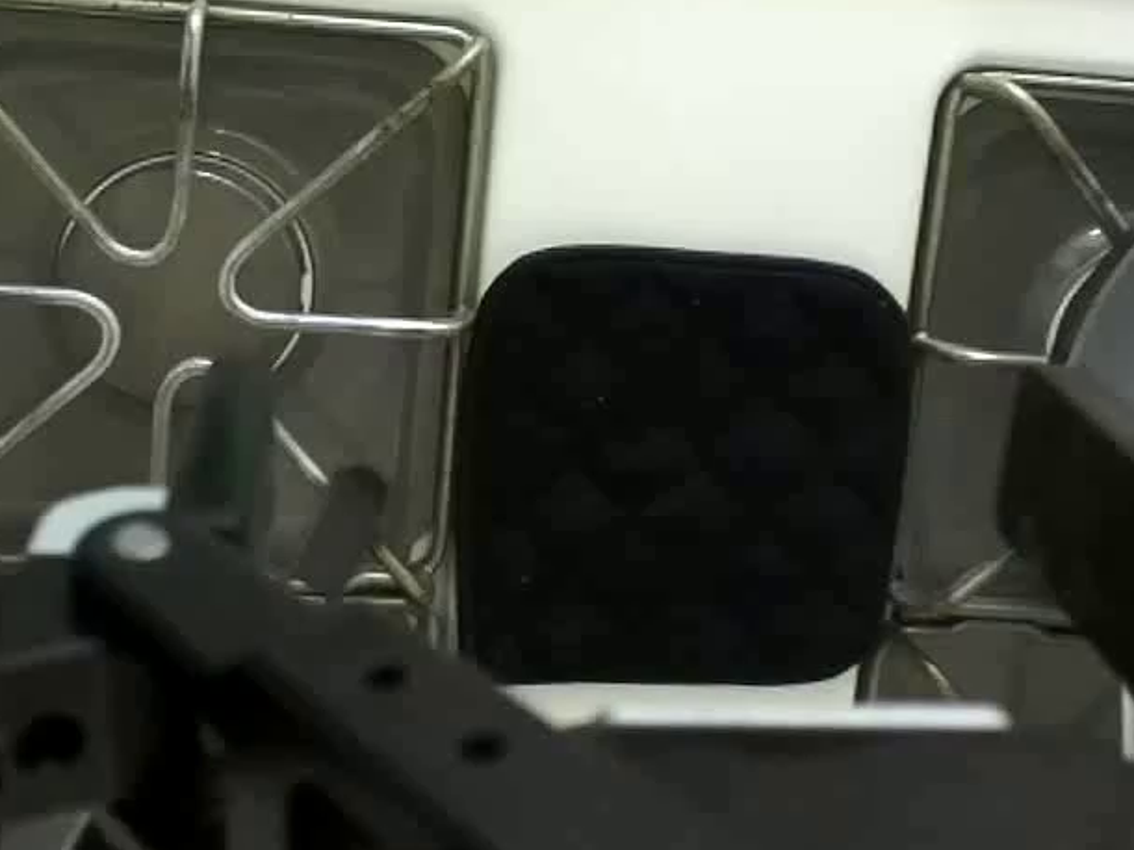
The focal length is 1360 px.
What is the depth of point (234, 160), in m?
0.510
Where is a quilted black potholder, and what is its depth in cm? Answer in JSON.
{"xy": [682, 433], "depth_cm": 51.1}
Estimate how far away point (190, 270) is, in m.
0.513
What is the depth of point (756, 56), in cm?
50.6
